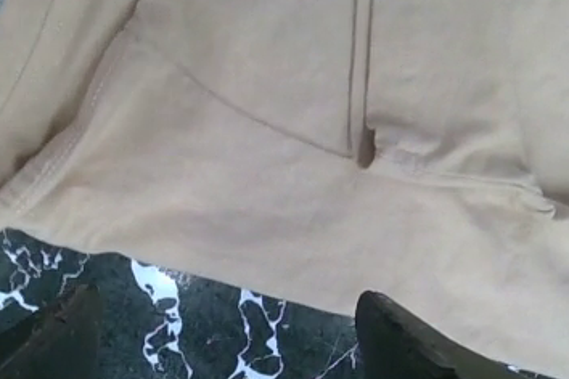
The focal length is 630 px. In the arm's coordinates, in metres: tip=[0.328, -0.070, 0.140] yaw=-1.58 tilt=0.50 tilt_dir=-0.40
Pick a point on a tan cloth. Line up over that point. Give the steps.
Tan cloth: pixel (429, 71)
Spot straight below the gripper: (170, 148)
Error right in the picture ~ 0.115 m
Error up in the picture ~ 0.031 m
Picture right, in the arm's axes = (cos(yaw), sin(yaw)) = (cos(-1.58), sin(-1.58)) = (-0.009, -1.000)
Picture up, in the arm's axes = (-sin(yaw), cos(yaw)) = (1.000, -0.009)
Move = error right * picture right + error up * picture up = 0.115 * (-0.009, -1.000) + 0.031 * (1.000, -0.009) = (0.030, -0.115) m
Goal = tip + move = (0.328, -0.070) + (0.030, -0.115) = (0.358, -0.185) m
Distance to move = sqrt(0.030**2 + (-0.115)**2) = 0.119 m
Lined up to begin with (within 0.02 m)? 0.119 >= 0.02, so no
